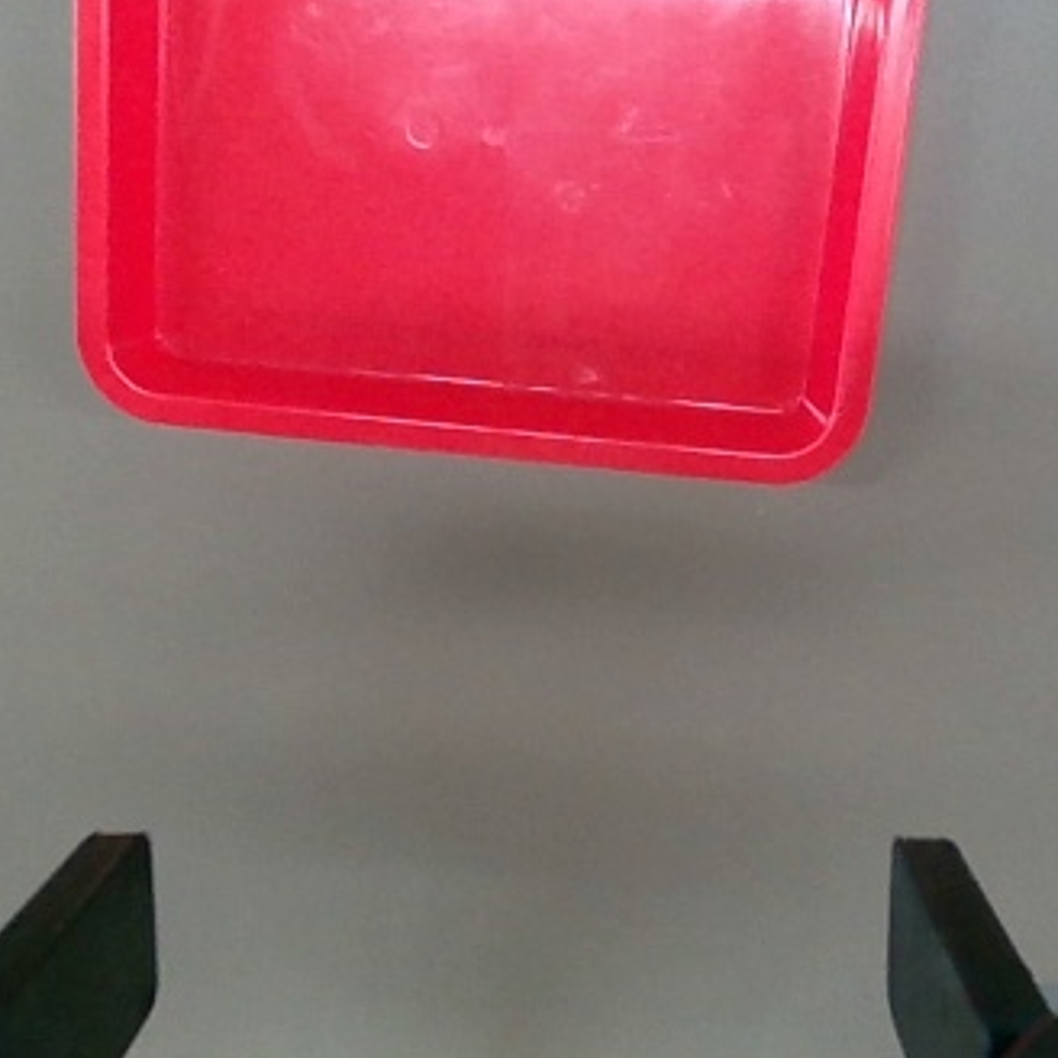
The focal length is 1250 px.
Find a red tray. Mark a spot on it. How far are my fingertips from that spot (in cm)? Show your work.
Where the fingertips would meet: pixel (525, 864), depth: about 16.4 cm
Red tray: pixel (498, 95), depth: about 52.0 cm
Ahead = object depth - fingertip depth = 52.0 - 16.4 = 35.6 cm
Right of the fingertips: about -3.3 cm
Down from the fingertips: about -18.5 cm
Total distance = sqrt(ahead^2 + right^2 + down^2) = sqrt(35.6^2 + (-3.3)^2 + (-18.5)^2) = 40.3 cm
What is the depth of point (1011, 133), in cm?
51.9
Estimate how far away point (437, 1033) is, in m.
0.624
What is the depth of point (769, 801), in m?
0.589
